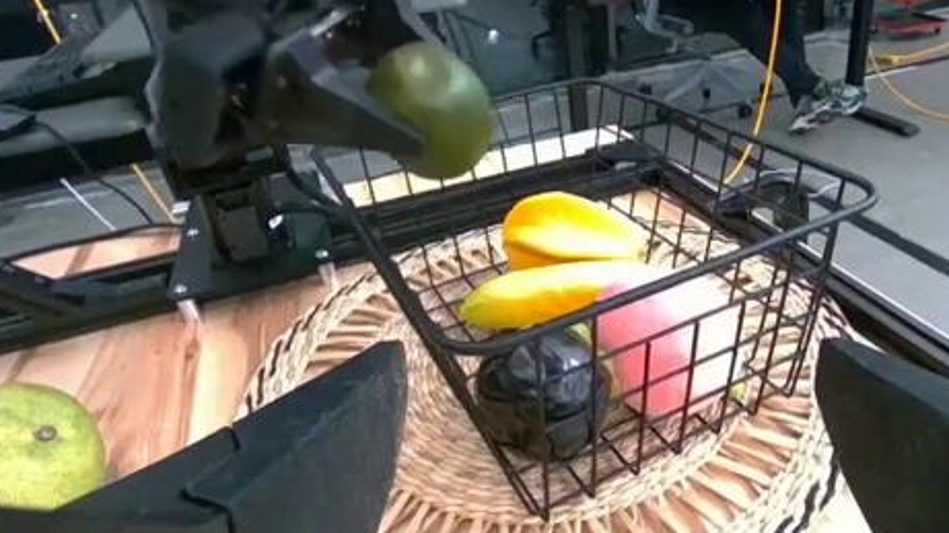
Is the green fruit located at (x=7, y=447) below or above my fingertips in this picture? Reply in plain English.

The green fruit located at (x=7, y=447) appears below the fingertips in the picture.

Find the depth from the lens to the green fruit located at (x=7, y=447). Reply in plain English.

The green fruit located at (x=7, y=447) lies at roughly 321 millimetres from the camera.

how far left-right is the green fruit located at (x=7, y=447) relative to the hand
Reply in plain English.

The lateral offset of the green fruit located at (x=7, y=447) from the gripper fingertips is 280 millimetres to the left.

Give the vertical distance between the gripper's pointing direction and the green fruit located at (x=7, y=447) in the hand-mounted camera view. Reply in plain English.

The TCP, moving up or down in the tool frame to center on the green fruit located at (x=7, y=447), needs to go 147 millimetres down.

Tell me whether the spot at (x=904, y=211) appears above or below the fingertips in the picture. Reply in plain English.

In the picture, the spot at (x=904, y=211) is above the fingertips.

